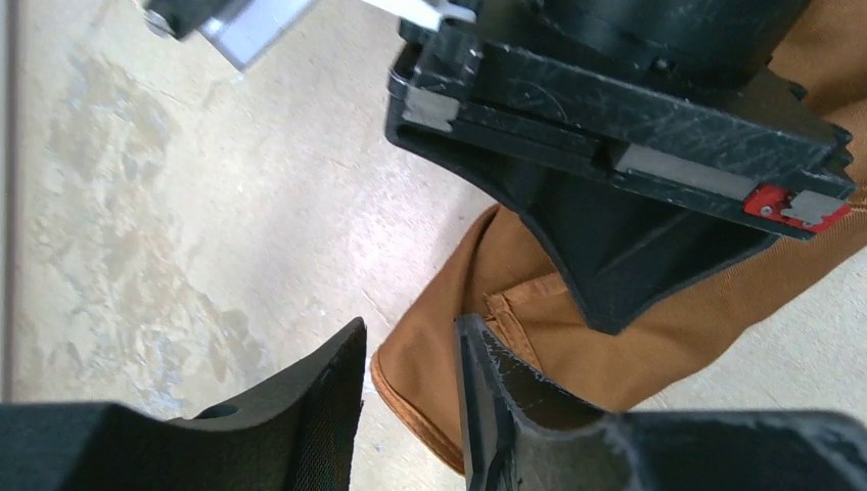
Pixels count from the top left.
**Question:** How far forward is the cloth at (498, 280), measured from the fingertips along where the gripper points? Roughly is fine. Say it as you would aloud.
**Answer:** Three centimetres.

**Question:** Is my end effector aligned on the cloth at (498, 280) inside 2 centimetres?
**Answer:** No.

